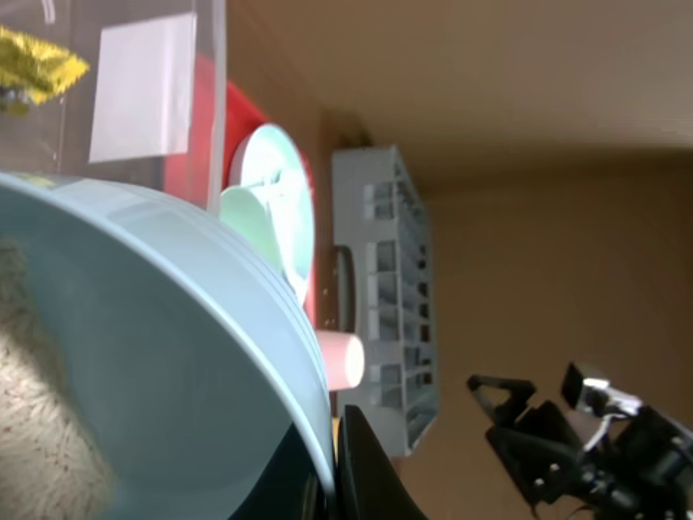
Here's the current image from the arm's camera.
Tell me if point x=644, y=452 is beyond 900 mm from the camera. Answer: no
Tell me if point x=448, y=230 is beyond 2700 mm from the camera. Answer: no
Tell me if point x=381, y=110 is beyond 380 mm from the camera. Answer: yes
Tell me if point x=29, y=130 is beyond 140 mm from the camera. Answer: yes
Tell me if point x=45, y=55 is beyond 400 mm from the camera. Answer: no
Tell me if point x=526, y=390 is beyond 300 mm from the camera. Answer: yes
